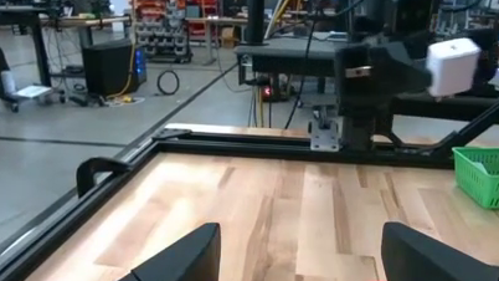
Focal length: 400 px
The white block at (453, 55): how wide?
About 0.04 meters.
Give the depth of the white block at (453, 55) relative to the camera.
About 0.36 meters.
